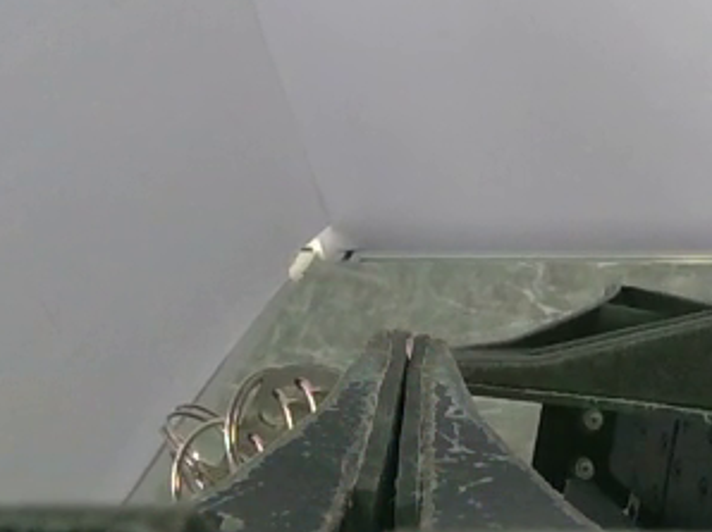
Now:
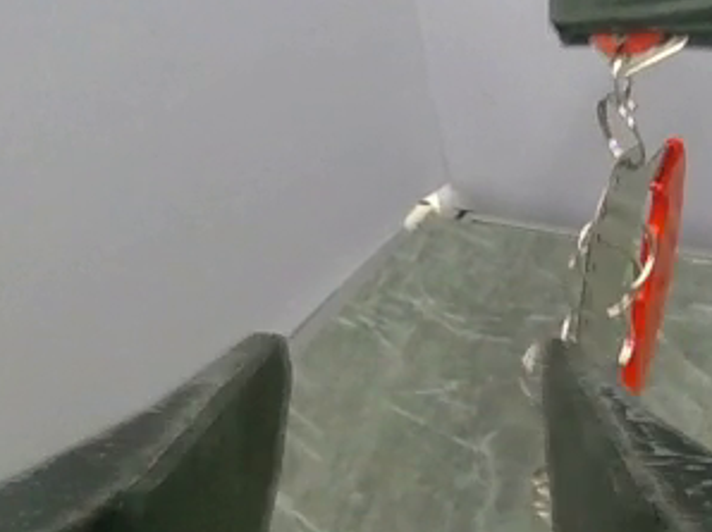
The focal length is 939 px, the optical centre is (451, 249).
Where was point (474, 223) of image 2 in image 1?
[363, 261]
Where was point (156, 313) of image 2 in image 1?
[25, 415]
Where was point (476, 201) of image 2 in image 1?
[361, 239]
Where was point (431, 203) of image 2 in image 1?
[313, 249]
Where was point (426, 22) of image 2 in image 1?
[281, 57]
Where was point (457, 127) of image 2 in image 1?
[330, 164]
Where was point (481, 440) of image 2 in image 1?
hidden
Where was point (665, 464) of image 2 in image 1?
on the gripper
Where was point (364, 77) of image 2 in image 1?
[223, 123]
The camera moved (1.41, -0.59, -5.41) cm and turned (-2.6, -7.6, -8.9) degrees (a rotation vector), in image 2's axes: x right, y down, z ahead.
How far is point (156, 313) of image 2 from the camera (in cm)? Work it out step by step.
Same point in image 1: (25, 415)
Lens distortion: small
With the camera's turn undone = (25, 415) rotated by (2.6, 7.6, 8.9) degrees = (153, 310)
Shift in x = 153 - 156 = -3 px, too small to triangulate
Estimated depth ≈ 68.8 cm
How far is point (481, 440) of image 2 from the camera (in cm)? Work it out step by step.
Same point in image 1: hidden, so can't triangulate
Estimated depth ≈ 67.2 cm
